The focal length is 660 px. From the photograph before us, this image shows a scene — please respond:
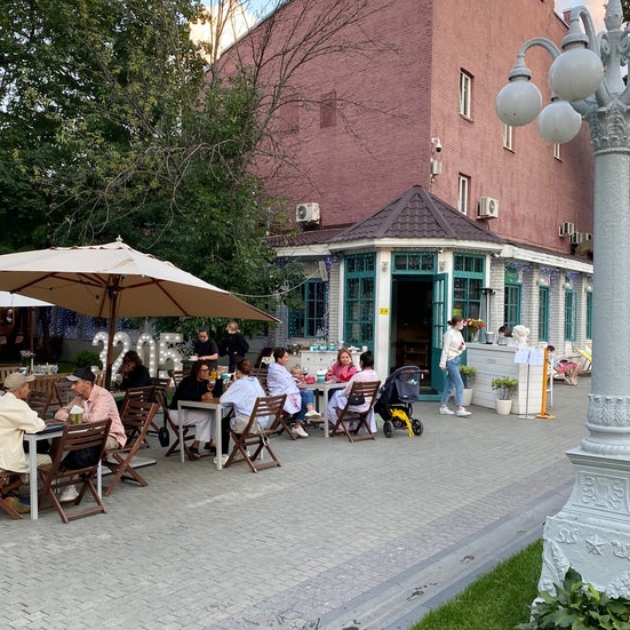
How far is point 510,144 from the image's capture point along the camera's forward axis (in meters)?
21.1

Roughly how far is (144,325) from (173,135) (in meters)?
5.29

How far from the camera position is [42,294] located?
939 centimetres

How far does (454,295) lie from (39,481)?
35.0 feet

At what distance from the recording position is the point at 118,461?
7.29 meters

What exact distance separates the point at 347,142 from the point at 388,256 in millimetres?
5250

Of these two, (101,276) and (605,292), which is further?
(101,276)

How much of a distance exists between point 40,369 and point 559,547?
11354 millimetres

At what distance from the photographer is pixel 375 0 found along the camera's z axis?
18077 mm

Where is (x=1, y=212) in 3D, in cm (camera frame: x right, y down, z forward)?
(-740, -243, 1563)

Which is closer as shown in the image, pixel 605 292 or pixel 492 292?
pixel 605 292

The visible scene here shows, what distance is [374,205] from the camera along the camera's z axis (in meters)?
18.3

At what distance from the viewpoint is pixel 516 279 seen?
63.2 feet

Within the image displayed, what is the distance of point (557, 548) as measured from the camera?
13.3 ft

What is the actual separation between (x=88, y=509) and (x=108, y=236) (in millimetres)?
10971

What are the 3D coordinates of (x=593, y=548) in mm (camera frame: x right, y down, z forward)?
(1647, 1377, 3892)

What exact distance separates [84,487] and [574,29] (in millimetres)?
5812

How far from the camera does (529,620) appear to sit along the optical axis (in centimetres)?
405

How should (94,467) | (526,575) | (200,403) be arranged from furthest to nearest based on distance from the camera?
(200,403)
(94,467)
(526,575)

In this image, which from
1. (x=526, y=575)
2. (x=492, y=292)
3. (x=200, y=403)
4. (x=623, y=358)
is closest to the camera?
(x=623, y=358)

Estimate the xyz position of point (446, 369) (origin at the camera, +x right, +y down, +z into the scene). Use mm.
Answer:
(2677, 1116, 13432)

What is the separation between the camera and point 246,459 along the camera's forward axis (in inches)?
317

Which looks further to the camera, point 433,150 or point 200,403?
point 433,150
